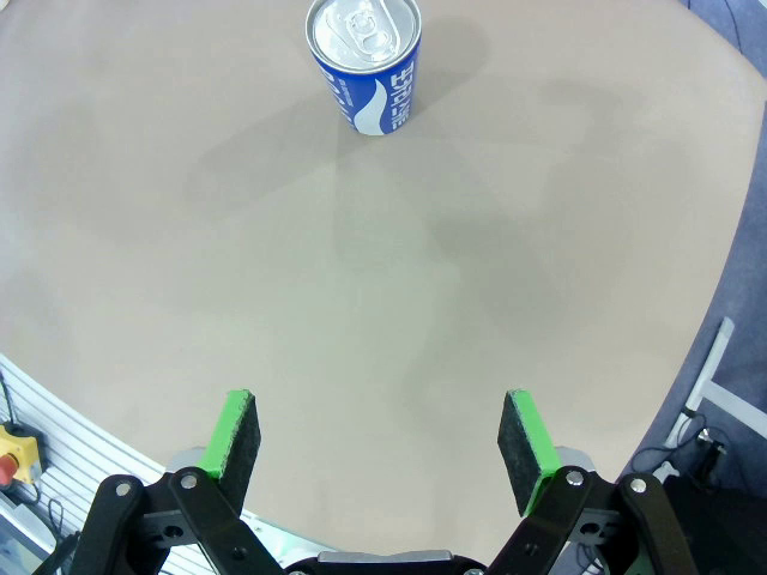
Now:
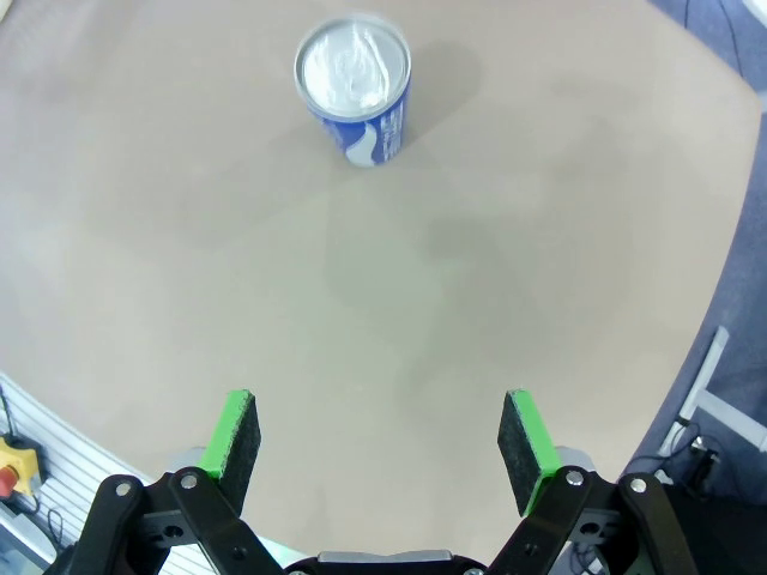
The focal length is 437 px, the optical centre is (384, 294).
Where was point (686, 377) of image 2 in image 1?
[691, 369]
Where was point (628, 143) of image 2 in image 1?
[635, 116]
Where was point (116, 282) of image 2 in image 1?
[120, 257]
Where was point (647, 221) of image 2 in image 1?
[656, 194]
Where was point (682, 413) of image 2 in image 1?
[688, 404]
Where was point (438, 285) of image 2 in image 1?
[447, 256]
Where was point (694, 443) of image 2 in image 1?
[700, 435]
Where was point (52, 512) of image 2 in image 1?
[52, 501]
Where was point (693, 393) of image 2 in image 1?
[699, 384]
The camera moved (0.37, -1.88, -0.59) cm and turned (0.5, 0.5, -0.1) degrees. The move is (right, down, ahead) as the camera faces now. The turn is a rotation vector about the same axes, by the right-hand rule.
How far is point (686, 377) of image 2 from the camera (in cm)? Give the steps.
Match in image 1: (691, 369)
Lens distortion: too large to triangulate
Depth ≈ 120.3 cm
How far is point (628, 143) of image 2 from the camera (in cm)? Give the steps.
Match in image 1: (635, 116)
Lens distortion: too large to triangulate
Depth ≈ 31.0 cm
